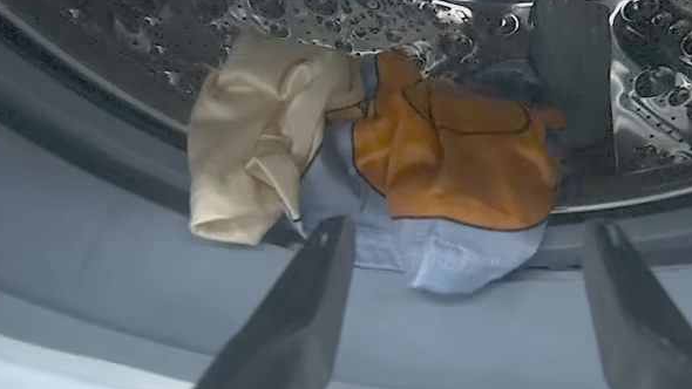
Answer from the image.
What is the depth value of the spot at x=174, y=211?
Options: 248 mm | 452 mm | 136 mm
248 mm
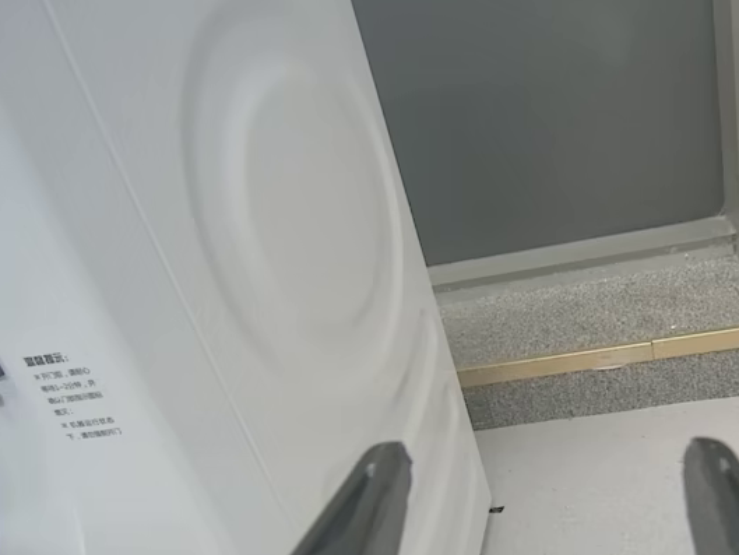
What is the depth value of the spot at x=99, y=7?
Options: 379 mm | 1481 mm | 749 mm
379 mm
